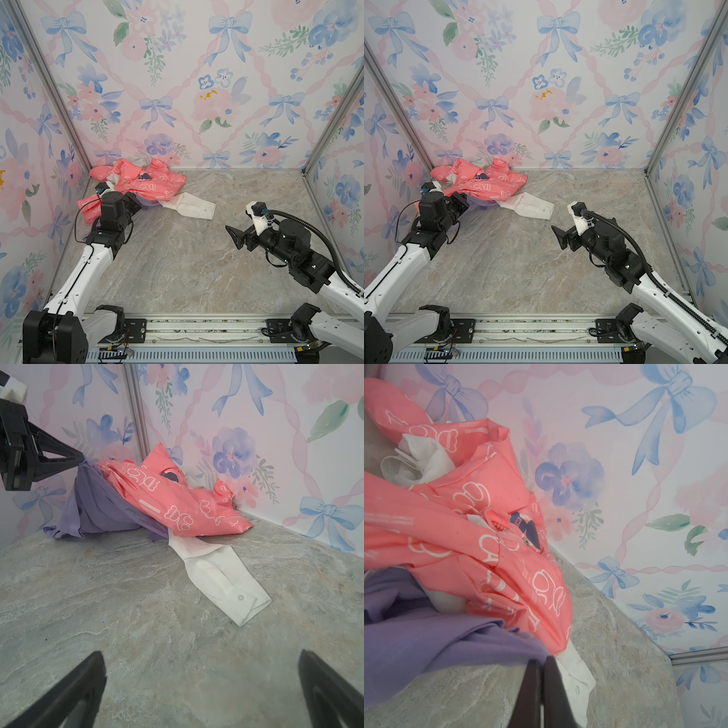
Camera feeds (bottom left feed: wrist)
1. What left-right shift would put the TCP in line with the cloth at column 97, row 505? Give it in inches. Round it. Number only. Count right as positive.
-9
